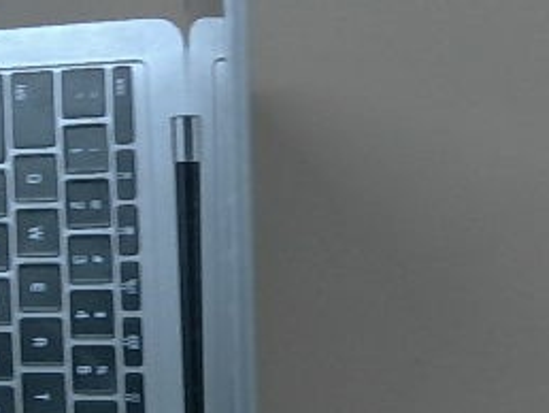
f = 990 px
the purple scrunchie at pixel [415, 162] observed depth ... Not visible
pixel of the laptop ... [5, 386]
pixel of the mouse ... Not visible
